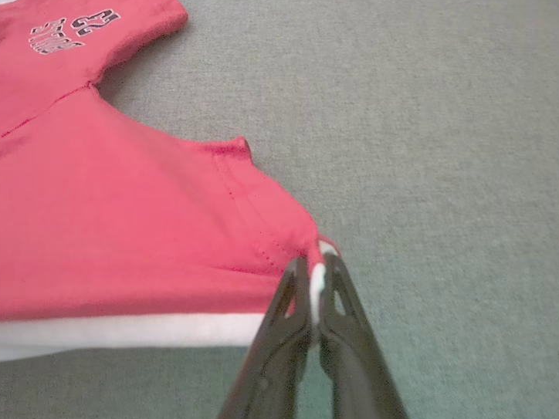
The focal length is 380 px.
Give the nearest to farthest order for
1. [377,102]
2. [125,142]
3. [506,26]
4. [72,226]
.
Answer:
[72,226] → [125,142] → [377,102] → [506,26]

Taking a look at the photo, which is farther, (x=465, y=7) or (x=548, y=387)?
(x=465, y=7)

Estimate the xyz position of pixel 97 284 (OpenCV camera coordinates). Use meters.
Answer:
(-0.078, 0.033, 0.168)

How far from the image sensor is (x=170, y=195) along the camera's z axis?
199 millimetres

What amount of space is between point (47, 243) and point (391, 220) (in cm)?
17.4

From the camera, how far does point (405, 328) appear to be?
175 mm

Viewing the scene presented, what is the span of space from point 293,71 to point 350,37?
60mm

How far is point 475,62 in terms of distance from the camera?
0.28m

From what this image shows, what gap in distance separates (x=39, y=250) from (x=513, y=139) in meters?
0.28

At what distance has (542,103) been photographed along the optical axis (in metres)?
0.25

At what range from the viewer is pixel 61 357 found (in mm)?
179

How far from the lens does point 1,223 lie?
0.671ft

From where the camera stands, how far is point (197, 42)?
0.30 metres

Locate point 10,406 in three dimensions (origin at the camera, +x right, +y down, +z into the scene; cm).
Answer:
(-12.0, 8.8, 17.0)

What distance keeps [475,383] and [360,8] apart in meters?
0.29

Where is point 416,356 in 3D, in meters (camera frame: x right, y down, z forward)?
(0.064, 0.069, 0.169)

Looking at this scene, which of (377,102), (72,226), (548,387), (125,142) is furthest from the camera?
(377,102)

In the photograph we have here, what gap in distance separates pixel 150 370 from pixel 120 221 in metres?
0.07

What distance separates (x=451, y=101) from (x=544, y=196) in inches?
3.40

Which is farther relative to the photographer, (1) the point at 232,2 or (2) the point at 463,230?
(1) the point at 232,2

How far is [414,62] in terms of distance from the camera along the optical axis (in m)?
0.28

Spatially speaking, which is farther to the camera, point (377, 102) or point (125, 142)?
point (377, 102)

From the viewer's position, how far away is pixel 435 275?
0.614 feet
